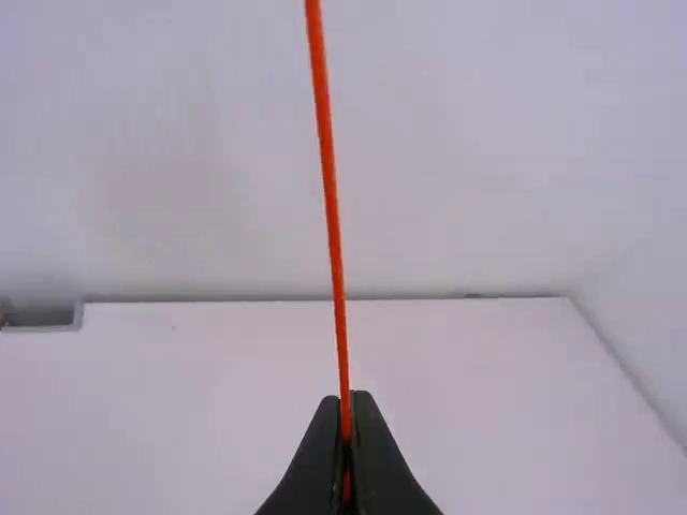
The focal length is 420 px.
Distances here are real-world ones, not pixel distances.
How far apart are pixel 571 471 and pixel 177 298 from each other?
51.1cm

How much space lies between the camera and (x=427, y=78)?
365 millimetres

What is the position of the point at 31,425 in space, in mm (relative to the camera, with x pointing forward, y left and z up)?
(326, 245, -128)

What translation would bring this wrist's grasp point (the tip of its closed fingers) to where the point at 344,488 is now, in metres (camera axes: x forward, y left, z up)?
(-0.027, 0.001, -0.002)

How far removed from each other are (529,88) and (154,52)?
33.3cm

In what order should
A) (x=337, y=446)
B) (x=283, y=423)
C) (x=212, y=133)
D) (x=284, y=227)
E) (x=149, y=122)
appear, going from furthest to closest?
1. (x=284, y=227)
2. (x=283, y=423)
3. (x=212, y=133)
4. (x=149, y=122)
5. (x=337, y=446)

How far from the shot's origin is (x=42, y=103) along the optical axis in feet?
0.94

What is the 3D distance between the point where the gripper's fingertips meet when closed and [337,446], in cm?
2.6

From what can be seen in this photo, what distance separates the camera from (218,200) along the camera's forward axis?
392 millimetres

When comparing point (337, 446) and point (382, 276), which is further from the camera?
point (382, 276)

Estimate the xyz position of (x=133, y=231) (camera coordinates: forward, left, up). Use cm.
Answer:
(38.8, 19.6, 2.9)

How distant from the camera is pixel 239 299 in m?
0.51

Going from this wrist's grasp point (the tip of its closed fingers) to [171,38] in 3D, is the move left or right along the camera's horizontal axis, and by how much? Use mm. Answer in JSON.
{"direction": "left", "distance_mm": 119}

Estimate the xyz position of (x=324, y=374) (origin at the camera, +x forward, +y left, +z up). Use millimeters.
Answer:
(464, 22, -124)

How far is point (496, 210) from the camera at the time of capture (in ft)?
1.75

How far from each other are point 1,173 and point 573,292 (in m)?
0.84

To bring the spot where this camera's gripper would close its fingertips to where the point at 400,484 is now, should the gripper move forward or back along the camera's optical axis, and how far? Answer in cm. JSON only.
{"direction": "back", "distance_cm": 3.7}

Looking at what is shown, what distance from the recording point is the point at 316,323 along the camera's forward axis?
509mm

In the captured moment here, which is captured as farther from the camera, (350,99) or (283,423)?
(283,423)

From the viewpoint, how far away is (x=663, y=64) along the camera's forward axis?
0.44 metres

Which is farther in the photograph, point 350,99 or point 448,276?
point 448,276

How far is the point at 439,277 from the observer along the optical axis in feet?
2.00

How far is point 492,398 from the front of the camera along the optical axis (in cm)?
53.7

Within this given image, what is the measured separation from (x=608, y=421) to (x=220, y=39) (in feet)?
2.21

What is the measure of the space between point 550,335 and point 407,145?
1.473ft

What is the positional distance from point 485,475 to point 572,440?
0.551ft

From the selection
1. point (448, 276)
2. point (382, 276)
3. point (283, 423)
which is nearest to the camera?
point (283, 423)
